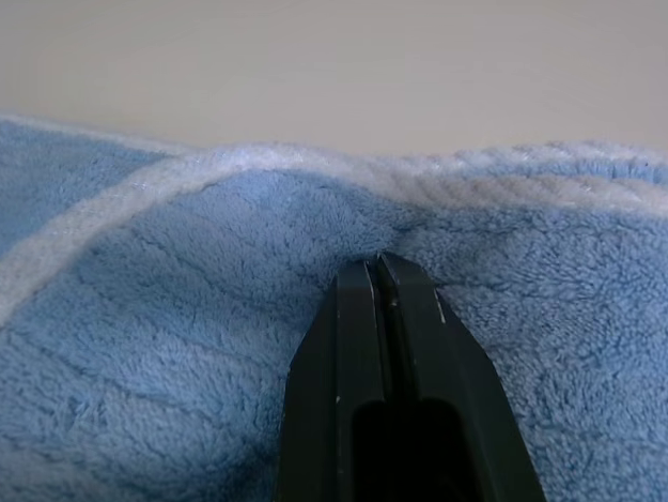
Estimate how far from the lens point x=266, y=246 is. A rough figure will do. 4 in
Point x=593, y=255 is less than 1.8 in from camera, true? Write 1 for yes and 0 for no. 0
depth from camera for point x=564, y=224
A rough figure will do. 3 in
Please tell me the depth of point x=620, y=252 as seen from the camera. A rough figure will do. 3 in
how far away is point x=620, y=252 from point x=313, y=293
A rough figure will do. 2 in
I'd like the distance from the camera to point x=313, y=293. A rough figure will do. 4 in
